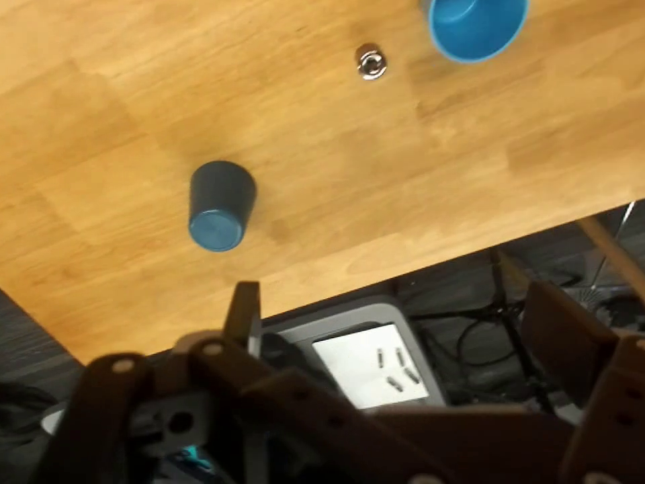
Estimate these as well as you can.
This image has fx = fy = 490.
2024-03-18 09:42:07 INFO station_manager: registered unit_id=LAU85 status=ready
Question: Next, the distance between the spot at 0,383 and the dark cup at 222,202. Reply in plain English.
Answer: distance from the spot at 0,383 to the dark cup at 222,202 is roughly 193.0 cm

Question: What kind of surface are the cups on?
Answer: They are on a light wooden tabletop.

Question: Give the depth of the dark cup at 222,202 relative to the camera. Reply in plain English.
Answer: In camera coordinates, the dark cup at 222,202 has a depth of 49.4 cm.

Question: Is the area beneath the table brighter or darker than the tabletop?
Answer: Mostly darker

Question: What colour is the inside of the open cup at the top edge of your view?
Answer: The inside of that cup is bright blue.

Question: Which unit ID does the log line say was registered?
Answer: LAU85

